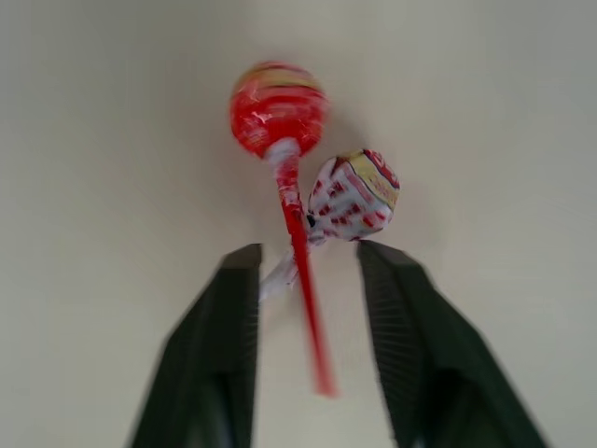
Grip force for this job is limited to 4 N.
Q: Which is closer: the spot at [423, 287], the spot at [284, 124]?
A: The spot at [423, 287]
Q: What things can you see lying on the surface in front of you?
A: I can see a red lollipop and a lollipop in a white, red and gold wrapper.
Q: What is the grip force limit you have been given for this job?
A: My grip force limit for this job is 4 N.
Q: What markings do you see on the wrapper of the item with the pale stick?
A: The wrapper is white with red markings and some gold.
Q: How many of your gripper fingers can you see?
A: I can see two gripper fingers.
